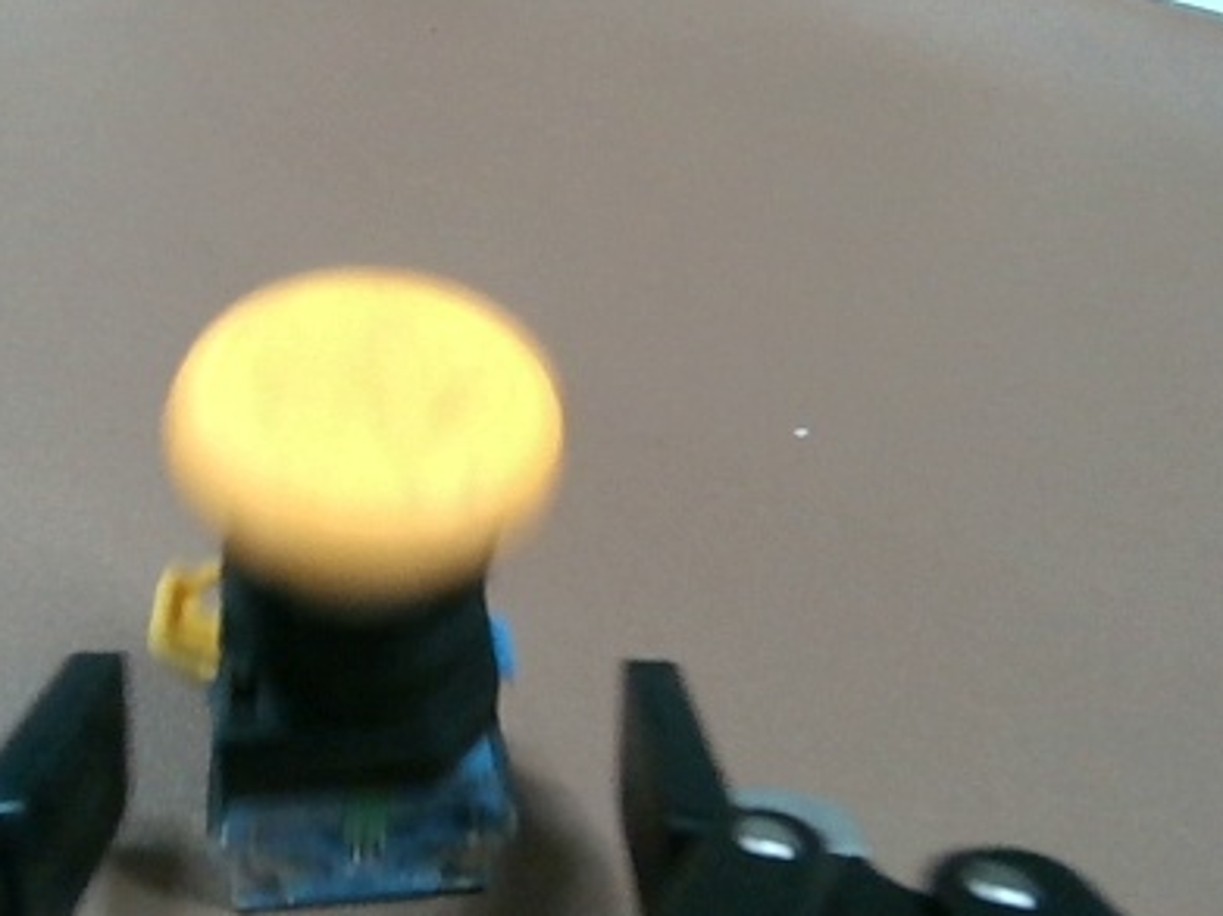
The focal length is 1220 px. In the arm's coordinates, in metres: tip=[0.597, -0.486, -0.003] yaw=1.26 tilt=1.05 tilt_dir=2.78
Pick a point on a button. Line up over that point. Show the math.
Button: pixel (367, 483)
Going straight down, the gripper lands at: (371, 762)
Gap right in the image ≈ -0.002 m
Gap up in the image ≈ -0.020 m, after correcting for the viewing angle (in raw pixels, the point is above the landing spot)
Image right, in the arm's axes = (cos(yaw), sin(yaw)) = (cos(1.26), sin(1.26)) = (0.306, 0.952)
Image up, in the arm's axes = (-sin(yaw), cos(yaw)) = (-0.952, 0.306)
Move = gap right * image right + gap up * image up = -0.002 * (0.306, 0.952) + (-0.020) * (-0.952, 0.306) = (0.018, -0.008) m
Target = tip + move = (0.597, -0.486) + (0.018, -0.008) = (0.615, -0.494) m
Length of the move = sqrt(0.018^2 + (-0.008)^2) = 0.01970 m
Lined up before the move (within 0.02 m)? 0.01970 < 0.02, so yes
